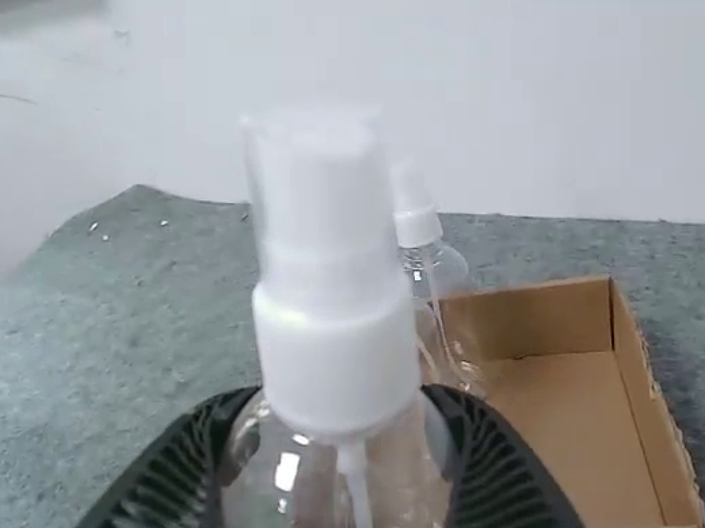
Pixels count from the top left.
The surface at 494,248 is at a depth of 46 centimetres.
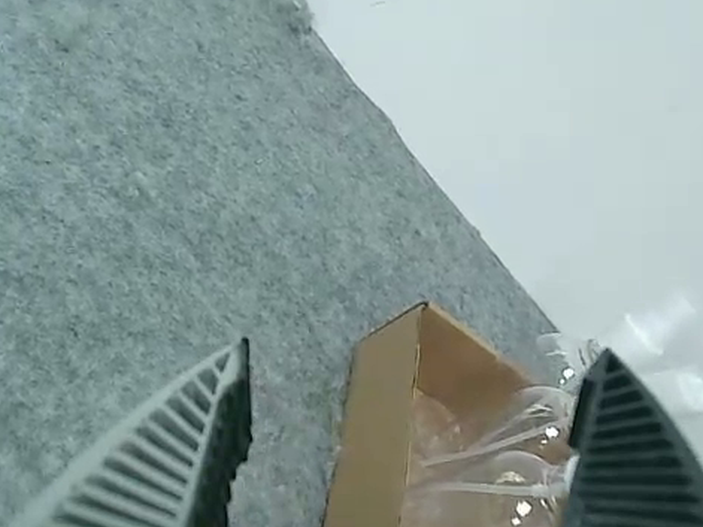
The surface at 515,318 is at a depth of 43 centimetres.
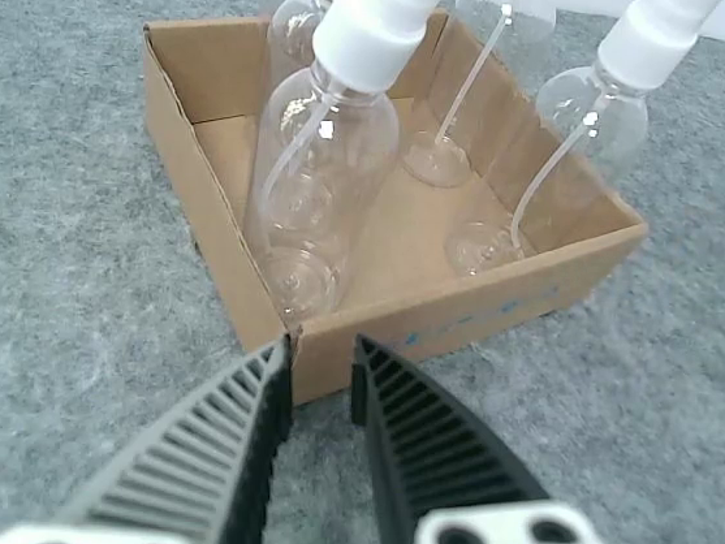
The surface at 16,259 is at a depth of 21 centimetres.
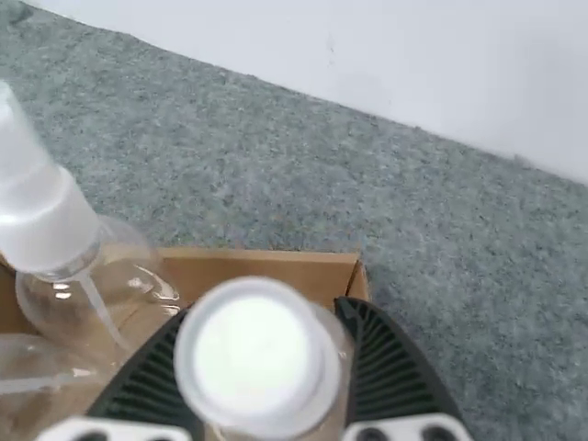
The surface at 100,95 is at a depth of 29 centimetres.
